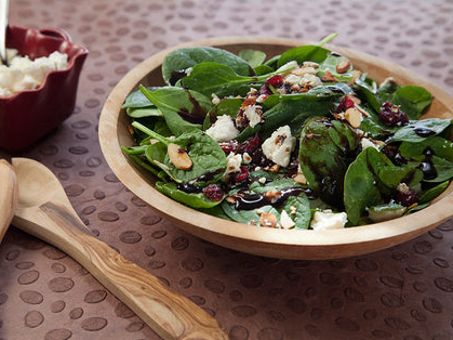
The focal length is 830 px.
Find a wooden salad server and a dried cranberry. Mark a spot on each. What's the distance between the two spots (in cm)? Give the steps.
Wooden salad server: at (111, 266), depth ≈ 55.7 cm
Dried cranberry: at (392, 115), depth ≈ 59.2 cm
Difference in the image plane ≈ 22.3 cm
Depth difference = 59.2 - 55.7 = 3.5 cm
Total distance = sqrt(difference in the image plane^2 + depth difference^2) = sqrt(22.3^2 + 3.5^2) = 22.6 cm
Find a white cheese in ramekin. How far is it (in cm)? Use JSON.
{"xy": [0, 73], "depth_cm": 65.6}
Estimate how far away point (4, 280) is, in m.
0.57
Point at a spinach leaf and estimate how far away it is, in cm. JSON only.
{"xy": [195, 151], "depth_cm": 56.8}
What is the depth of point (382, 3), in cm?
87.7
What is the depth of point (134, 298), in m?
0.54
